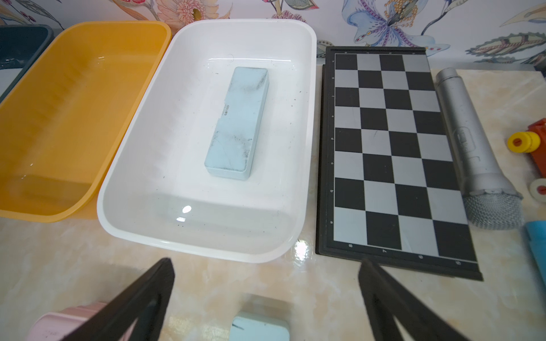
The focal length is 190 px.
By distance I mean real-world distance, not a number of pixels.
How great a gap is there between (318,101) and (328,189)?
17.2 centimetres

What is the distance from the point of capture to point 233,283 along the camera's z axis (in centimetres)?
24.6

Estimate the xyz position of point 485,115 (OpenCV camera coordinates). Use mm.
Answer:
(345, -72, 301)

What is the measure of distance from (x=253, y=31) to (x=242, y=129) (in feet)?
0.599

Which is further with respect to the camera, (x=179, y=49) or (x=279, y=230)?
(x=179, y=49)

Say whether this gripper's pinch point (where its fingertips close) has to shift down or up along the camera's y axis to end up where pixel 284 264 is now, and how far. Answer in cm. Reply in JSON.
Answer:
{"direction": "down", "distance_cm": 7.2}

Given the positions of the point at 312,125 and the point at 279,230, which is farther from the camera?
the point at 279,230

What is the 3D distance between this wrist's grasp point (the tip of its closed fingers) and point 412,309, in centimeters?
5.8

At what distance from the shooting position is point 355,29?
0.351m

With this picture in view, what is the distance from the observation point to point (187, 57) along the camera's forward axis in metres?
0.364

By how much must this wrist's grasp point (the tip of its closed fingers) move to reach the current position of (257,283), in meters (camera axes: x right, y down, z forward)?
(-0.013, 0.091, 0.148)

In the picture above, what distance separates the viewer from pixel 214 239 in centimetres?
26.5

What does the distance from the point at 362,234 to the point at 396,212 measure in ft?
0.159

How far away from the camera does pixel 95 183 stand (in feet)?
0.783

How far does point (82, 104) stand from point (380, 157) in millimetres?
563

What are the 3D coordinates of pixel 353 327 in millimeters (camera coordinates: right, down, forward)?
(98, 173, 216)

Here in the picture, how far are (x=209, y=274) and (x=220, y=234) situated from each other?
48mm

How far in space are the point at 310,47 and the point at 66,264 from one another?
0.475 m

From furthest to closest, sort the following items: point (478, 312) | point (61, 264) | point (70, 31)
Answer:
1. point (70, 31)
2. point (61, 264)
3. point (478, 312)

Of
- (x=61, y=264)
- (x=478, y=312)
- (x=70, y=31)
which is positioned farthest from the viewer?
(x=70, y=31)

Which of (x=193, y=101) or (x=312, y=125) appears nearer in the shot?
(x=312, y=125)

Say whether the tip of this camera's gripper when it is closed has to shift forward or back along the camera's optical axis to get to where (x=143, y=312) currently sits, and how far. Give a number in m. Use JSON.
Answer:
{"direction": "back", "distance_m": 0.021}

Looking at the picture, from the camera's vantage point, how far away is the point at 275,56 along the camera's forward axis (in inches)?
14.79

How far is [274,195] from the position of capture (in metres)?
0.283

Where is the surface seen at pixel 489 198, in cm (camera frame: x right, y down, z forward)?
(25.2, 3.6, 21.5)

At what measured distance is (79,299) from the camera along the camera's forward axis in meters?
0.255

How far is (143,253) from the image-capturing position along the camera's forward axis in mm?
272
